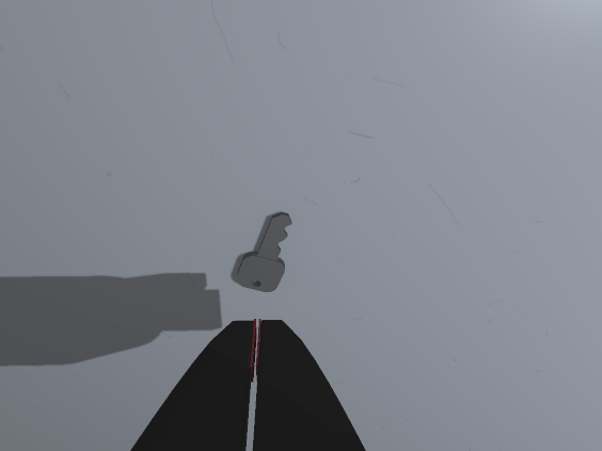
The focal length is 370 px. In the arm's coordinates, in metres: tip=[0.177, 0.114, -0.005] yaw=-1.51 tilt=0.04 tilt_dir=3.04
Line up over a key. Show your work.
Key: pixel (266, 258)
Spot straight below the gripper: (262, 264)
Offset right in the picture ≈ 0.001 m
Offset up in the picture ≈ 0.003 m
Picture right, in the arm's axes = (cos(yaw), sin(yaw)) = (cos(-1.51), sin(-1.51)) = (0.061, -0.998)
Picture up, in the arm's axes = (-sin(yaw), cos(yaw)) = (0.998, 0.061)
Move = offset right × picture right + offset up × picture up = 0.001 × (0.061, -0.998) + 0.003 × (0.998, 0.061) = (0.003, -0.001) m
New position = tip + move = (0.177, 0.114) + (0.003, -0.001) = (0.180, 0.113) m
Distance to move = √(0.003² + (-0.001)²) = 0.003 m
Lined up before moving (within 0.02 m)? 0.003 < 0.02, so yes
